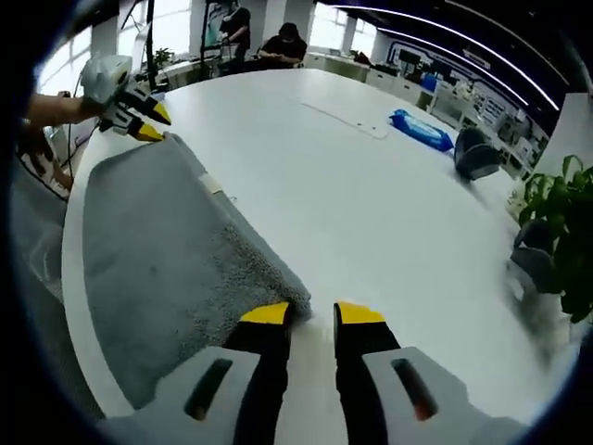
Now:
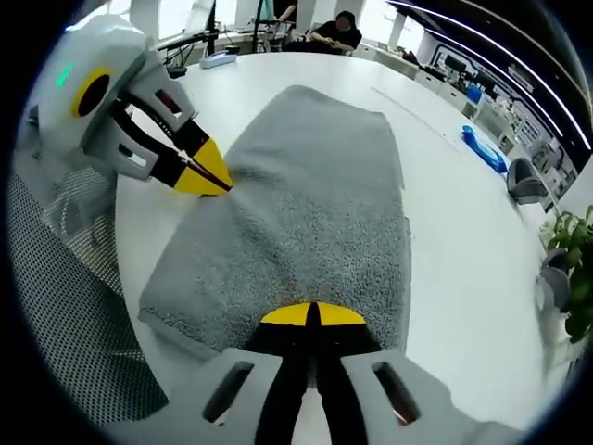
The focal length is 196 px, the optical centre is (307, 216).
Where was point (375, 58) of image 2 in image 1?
[324, 66]
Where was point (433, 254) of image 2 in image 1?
hidden
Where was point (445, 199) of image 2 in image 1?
[318, 199]
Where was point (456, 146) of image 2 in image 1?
[378, 133]
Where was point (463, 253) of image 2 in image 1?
[336, 263]
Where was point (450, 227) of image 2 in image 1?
[316, 232]
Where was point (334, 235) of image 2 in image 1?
[155, 257]
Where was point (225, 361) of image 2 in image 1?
on the gripper
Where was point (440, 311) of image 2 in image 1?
hidden
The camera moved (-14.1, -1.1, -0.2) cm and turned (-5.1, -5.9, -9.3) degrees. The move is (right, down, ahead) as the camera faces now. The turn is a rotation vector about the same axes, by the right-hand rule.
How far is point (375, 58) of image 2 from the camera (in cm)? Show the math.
In image 1: (324, 66)
Lens distortion: too large to triangulate
Depth ≈ 218.8 cm
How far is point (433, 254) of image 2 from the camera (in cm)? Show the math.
In image 1: hidden, so can't triangulate
Depth ≈ 16.0 cm
